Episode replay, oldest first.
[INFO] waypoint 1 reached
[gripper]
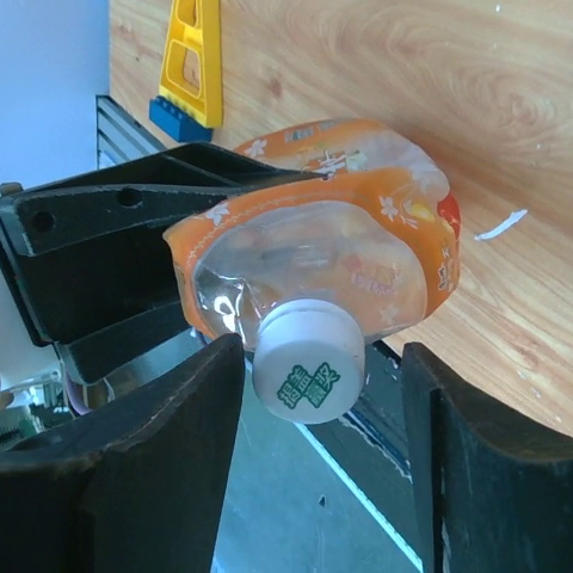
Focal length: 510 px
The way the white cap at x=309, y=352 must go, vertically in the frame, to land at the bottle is up.
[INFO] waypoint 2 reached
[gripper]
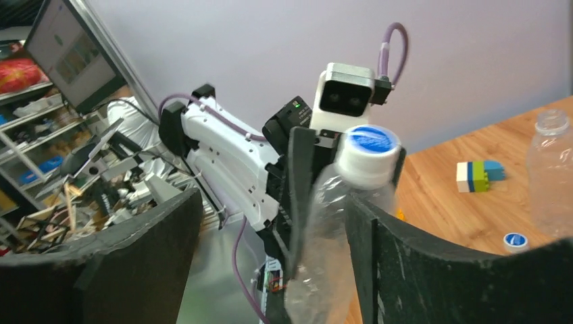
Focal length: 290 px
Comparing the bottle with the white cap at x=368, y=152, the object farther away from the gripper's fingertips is the bottle.
